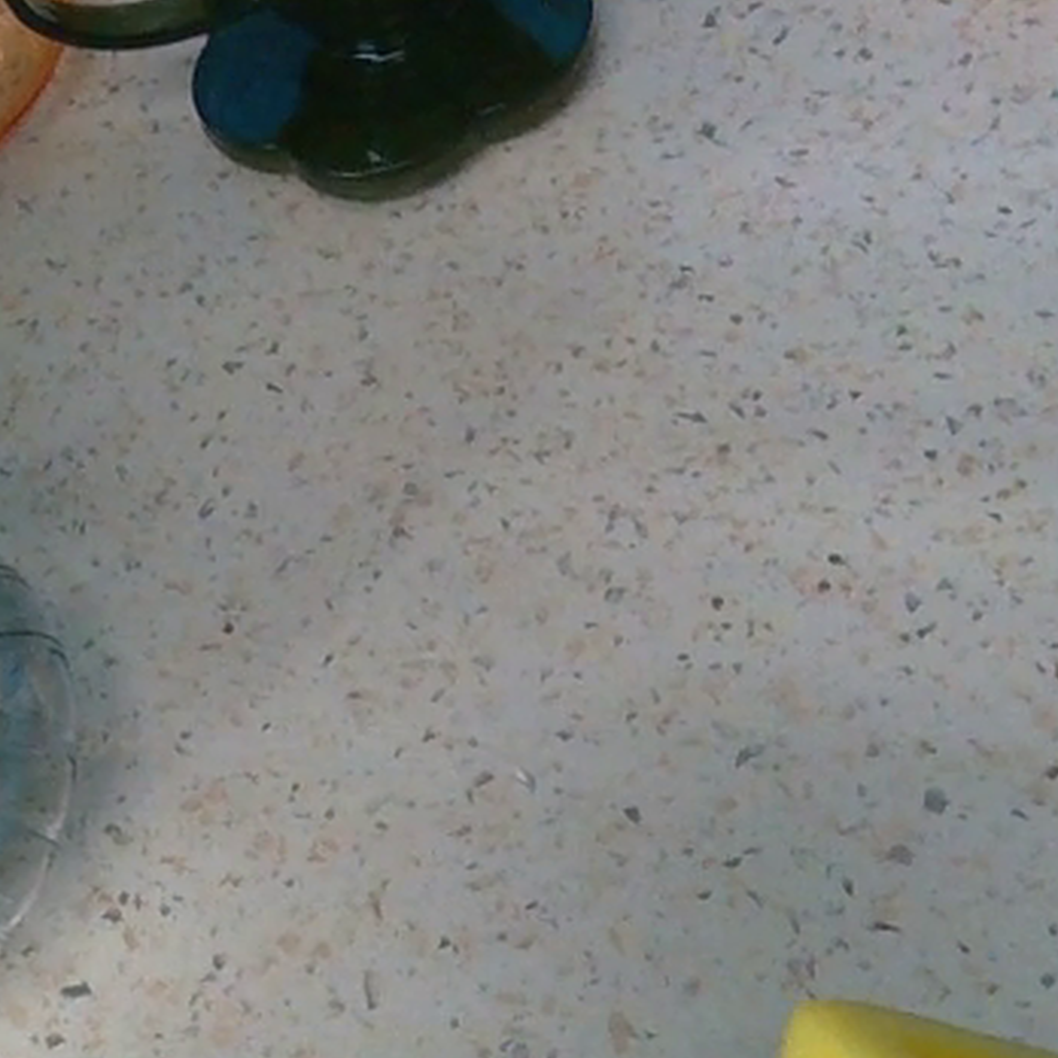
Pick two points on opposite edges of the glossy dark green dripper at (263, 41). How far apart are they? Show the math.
Physical size: about 11.1 cm
Opposite edges: (53, 41), (588, 41)
Apparent size = 588 - 53 = 535 px
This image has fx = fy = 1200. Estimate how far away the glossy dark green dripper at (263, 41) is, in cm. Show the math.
Depth = focal length * physical size / apparent size = 1200 * 11.1 / 535 = 24.9 cm
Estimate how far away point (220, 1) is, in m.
0.243
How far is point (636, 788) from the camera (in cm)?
20.0
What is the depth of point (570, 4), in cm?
25.5
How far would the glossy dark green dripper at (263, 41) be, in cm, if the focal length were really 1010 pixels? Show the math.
Depth = focal length * physical size / apparent size = 1010 * 11.1 / 535 = 21.0 cm
